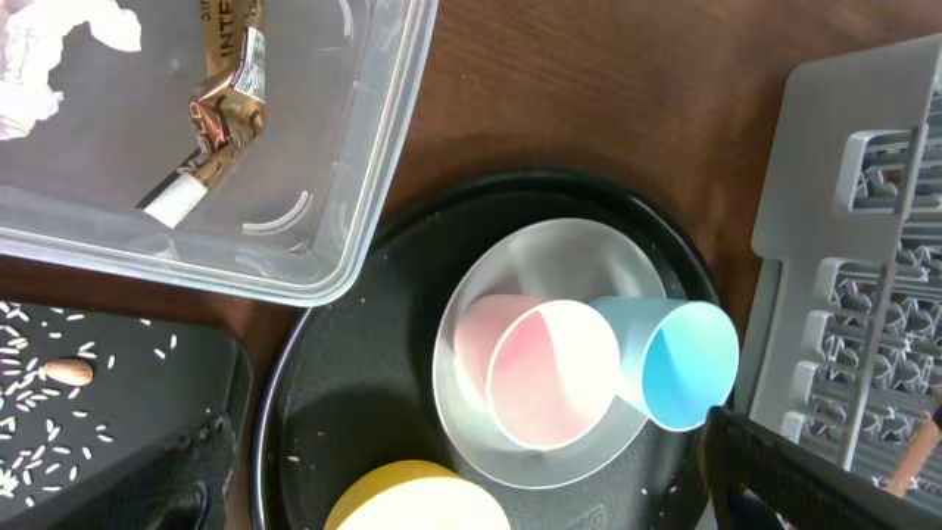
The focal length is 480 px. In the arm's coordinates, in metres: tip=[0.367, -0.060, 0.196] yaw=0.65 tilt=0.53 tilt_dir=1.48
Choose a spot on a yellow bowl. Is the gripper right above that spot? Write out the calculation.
Yellow bowl: at (409, 495)
Spot straight below the gripper: (343, 296)
Error right in the image ≈ 0.030 m
Error up in the image ≈ -0.107 m
Image right, in the arm's axes = (cos(yaw), sin(yaw)) = (cos(0.65), sin(0.65)) = (0.796, 0.605)
Image up, in the arm's axes = (-sin(yaw), cos(yaw)) = (-0.605, 0.796)
Move = error right × image right + error up × image up = 0.030 × (0.796, 0.605) + (-0.107) × (-0.605, 0.796) = (0.089, -0.067) m
Goal = tip + move = (0.367, -0.060) + (0.089, -0.067) = (0.456, -0.127) m
Distance to move = √(0.089² + (-0.067)²) = 0.111 m
Lined up (within 0.02 m)? 0.111 ≥ 0.02, so no
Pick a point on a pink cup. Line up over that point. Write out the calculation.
Pink cup: at (564, 367)
Spot straight below the gripper: (343, 296)
Error right in the image ≈ 0.109 m
Error up in the image ≈ -0.034 m
Image right, in the arm's axes = (cos(yaw), sin(yaw)) = (cos(0.65), sin(0.65)) = (0.796, 0.605)
Image up, in the arm's axes = (-sin(yaw), cos(yaw)) = (-0.605, 0.796)
Move = error right × image right + error up × image up = 0.109 × (0.796, 0.605) + (-0.034) × (-0.605, 0.796) = (0.107, 0.039) m
Goal = tip + move = (0.367, -0.060) + (0.107, 0.039) = (0.474, -0.021) m
Distance to move = √(0.107² + 0.039²) = 0.114 m
Lined up before moving (within 0.02 m)? 0.114 ≥ 0.02, so no
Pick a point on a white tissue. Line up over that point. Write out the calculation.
White tissue: at (47, 27)
Spot straight below the gripper: (343, 296)
Error right in the image ≈ -0.121 m
Error up in the image ≈ 0.121 m
Image right, in the arm's axes = (cos(yaw), sin(yaw)) = (cos(0.65), sin(0.65)) = (0.796, 0.605)
Image up, in the arm's axes = (-sin(yaw), cos(yaw)) = (-0.605, 0.796)
Move = error right × image right + error up × image up = -0.121 × (0.796, 0.605) + 0.121 × (-0.605, 0.796) = (-0.170, 0.023) m
Goal = tip + move = (0.367, -0.060) + (-0.170, 0.023) = (0.197, -0.037) m
Distance to move = √((-0.170)² + 0.023²) = 0.172 m
Lined up before moving (within 0.02 m)? 0.172 ≥ 0.02, so no
